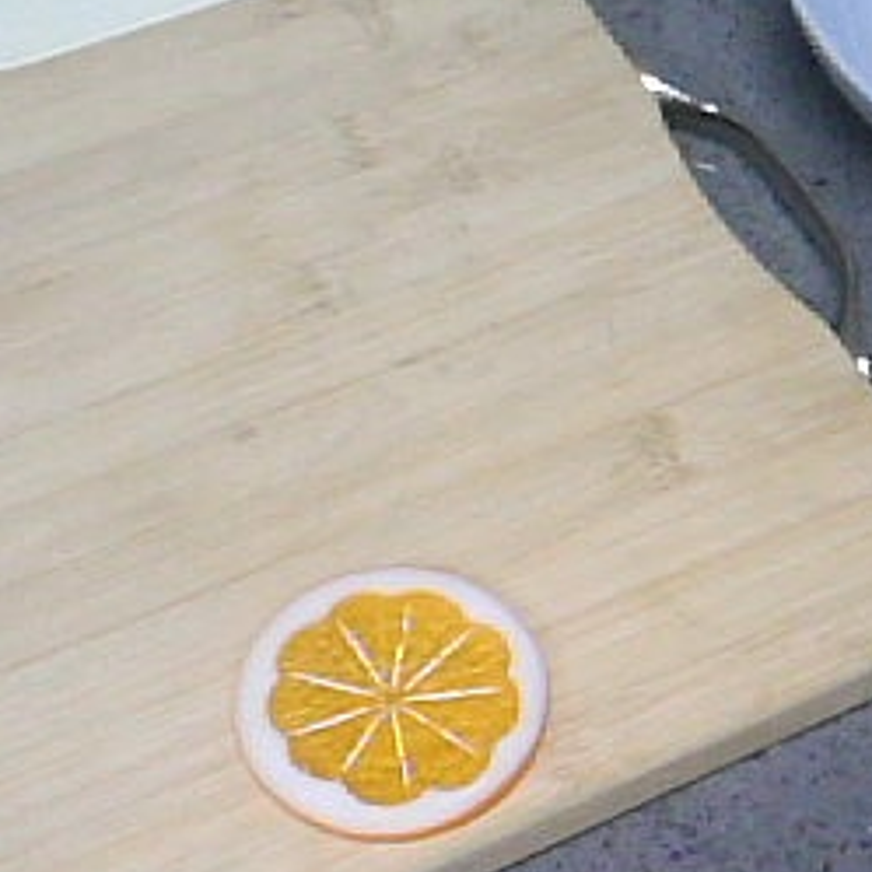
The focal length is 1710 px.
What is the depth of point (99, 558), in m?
0.345
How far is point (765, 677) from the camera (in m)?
0.326
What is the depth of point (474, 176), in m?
0.400
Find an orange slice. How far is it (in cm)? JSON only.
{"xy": [397, 684], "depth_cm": 32.3}
